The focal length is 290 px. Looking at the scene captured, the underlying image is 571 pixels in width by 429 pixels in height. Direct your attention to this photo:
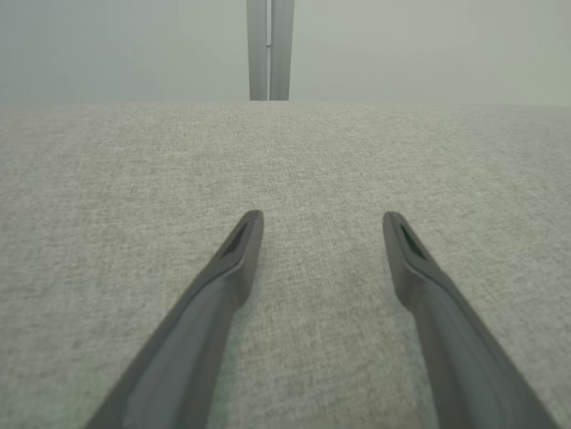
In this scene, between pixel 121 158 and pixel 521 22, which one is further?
pixel 521 22

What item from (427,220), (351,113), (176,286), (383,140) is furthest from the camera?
(351,113)

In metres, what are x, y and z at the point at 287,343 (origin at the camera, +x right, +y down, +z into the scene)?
(0.001, 0.036, 0.083)

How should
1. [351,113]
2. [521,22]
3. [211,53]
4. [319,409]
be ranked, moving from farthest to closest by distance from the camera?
[521,22]
[211,53]
[351,113]
[319,409]

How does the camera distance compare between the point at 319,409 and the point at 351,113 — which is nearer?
the point at 319,409

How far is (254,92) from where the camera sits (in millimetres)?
550

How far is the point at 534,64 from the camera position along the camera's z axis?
63.0 cm

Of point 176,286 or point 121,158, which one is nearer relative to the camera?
point 176,286

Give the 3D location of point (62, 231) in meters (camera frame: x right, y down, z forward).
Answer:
(-0.081, 0.006, 0.112)

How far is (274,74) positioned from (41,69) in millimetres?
367

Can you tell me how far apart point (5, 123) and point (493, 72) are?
0.846 meters

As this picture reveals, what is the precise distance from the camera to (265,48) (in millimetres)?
503

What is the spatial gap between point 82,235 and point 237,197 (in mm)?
57

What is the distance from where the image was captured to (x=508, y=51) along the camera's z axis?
1.950 ft

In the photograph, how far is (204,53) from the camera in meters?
0.489

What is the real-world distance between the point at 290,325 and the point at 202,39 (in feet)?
1.707

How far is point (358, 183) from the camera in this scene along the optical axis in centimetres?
14.2

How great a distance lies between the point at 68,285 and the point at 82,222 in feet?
0.095

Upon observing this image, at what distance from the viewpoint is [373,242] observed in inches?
4.44

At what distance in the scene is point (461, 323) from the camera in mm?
60

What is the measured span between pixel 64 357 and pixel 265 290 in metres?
0.055

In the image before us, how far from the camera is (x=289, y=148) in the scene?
16.7 centimetres

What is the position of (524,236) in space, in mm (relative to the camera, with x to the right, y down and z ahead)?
(107, 10, 118)
